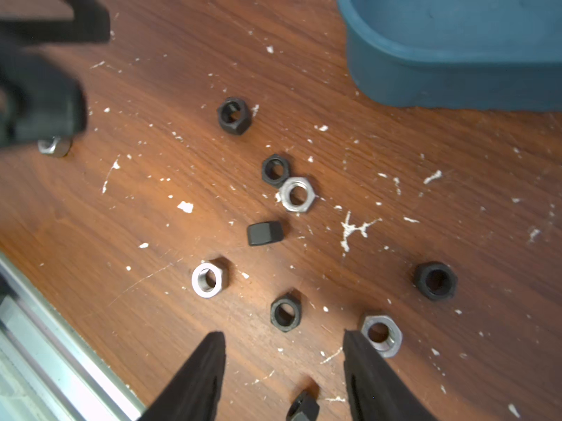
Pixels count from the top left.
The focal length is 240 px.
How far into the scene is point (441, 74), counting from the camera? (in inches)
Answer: ~5 in
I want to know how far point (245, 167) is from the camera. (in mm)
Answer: ~198 mm
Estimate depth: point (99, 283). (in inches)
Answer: ~8 in
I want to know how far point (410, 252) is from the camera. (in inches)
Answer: ~7 in
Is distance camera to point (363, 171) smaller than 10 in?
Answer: yes
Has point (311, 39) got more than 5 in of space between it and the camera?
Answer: yes
